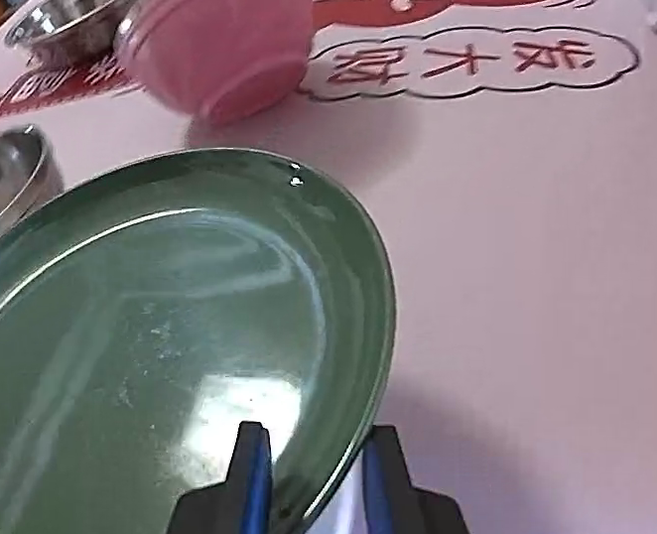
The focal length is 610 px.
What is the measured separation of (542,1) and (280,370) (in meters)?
0.360

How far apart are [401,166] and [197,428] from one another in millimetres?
191

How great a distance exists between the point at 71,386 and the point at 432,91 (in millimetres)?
256

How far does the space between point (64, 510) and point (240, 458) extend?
68 mm

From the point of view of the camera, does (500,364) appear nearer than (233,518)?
No

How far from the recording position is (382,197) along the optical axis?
286mm

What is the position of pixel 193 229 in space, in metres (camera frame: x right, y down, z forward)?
(-0.043, -0.012, 0.190)

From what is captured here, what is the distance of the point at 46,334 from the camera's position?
182 millimetres

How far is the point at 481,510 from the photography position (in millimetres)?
179

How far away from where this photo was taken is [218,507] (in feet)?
0.299

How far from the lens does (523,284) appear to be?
23.4cm

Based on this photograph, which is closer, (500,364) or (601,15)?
(500,364)

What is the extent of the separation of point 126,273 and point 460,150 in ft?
0.592

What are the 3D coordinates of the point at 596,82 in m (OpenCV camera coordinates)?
(0.152, -0.105, 0.310)

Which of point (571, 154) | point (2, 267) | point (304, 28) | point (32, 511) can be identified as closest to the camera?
point (32, 511)

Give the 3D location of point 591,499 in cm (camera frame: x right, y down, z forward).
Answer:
(8.4, 7.4, 17.1)

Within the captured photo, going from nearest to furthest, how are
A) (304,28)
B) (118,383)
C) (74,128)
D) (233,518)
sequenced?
(233,518)
(118,383)
(304,28)
(74,128)

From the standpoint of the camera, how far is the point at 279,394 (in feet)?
0.474

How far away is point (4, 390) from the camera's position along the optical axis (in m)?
0.172

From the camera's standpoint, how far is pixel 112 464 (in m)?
0.145

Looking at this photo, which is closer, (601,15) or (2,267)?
(2,267)

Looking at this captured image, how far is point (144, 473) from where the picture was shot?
0.140m

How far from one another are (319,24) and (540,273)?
282 mm
